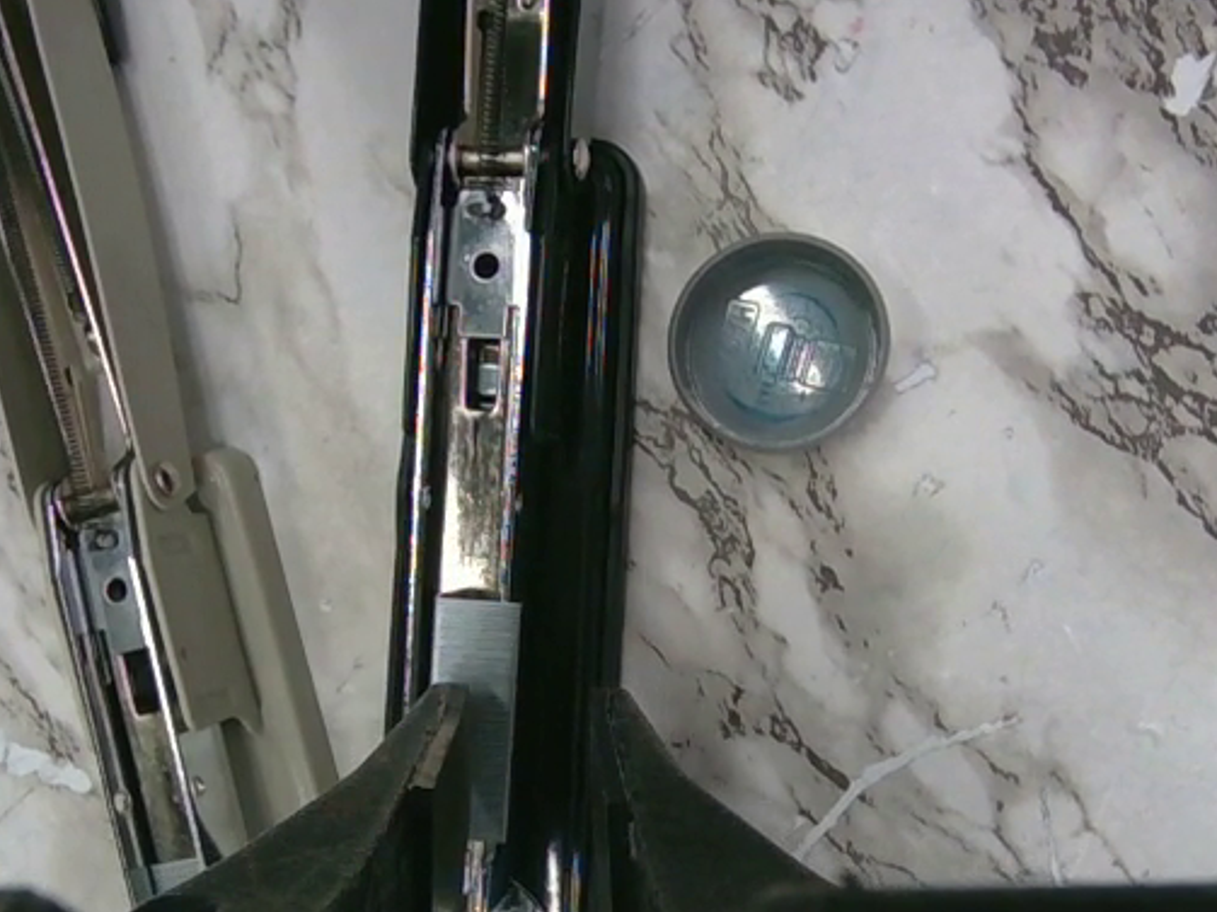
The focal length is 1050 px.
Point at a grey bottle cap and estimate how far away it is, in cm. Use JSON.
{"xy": [777, 327], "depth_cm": 15.8}
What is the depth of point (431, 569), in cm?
15.8
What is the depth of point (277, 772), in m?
0.185
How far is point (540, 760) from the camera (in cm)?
16.3
